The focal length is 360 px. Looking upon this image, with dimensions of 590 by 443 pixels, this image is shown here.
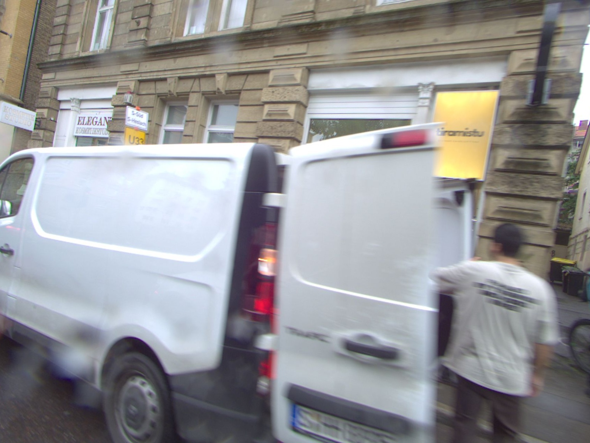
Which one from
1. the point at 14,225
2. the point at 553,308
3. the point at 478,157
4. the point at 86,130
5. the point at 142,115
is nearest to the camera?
the point at 553,308

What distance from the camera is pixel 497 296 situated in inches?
83.6

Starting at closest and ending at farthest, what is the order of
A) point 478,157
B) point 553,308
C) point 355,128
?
1. point 355,128
2. point 553,308
3. point 478,157

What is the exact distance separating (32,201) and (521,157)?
5.80 metres

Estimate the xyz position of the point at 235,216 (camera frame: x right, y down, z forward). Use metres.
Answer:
(-0.31, -0.02, 1.90)

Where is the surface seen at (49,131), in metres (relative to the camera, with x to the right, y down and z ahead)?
(-8.15, -2.88, 12.24)

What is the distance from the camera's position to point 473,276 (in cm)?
223

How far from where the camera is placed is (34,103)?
595 inches

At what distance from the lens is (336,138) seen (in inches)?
65.8

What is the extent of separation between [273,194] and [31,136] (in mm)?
14090

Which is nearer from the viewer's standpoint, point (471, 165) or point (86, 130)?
point (471, 165)

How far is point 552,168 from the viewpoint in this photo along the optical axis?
4969mm

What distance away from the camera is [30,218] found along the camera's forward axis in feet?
9.87

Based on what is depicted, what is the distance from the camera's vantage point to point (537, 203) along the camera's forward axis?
501 centimetres

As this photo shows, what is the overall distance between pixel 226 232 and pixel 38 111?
13.8m

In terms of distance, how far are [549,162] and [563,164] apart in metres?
0.18

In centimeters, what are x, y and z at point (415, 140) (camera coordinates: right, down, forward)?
(49, -32, 149)

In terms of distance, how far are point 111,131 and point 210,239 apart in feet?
32.0

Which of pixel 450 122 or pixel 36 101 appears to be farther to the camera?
pixel 36 101

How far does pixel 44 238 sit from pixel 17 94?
51.3 feet

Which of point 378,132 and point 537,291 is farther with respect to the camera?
point 537,291

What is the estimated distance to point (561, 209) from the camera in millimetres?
4930

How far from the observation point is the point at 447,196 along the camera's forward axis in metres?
1.43
